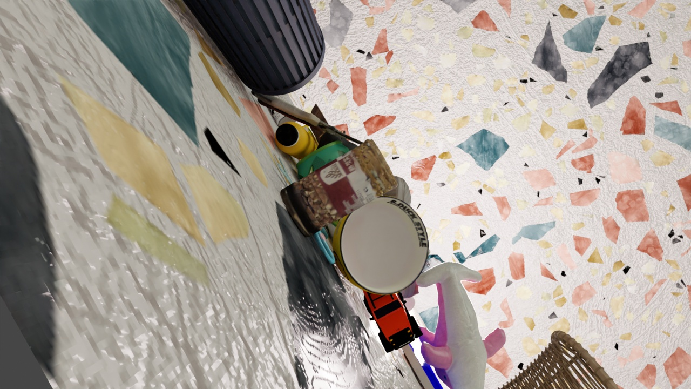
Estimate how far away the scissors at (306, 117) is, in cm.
70.2
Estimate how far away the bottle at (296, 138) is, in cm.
70.1
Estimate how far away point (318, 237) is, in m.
0.570
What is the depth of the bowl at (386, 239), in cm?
61.2
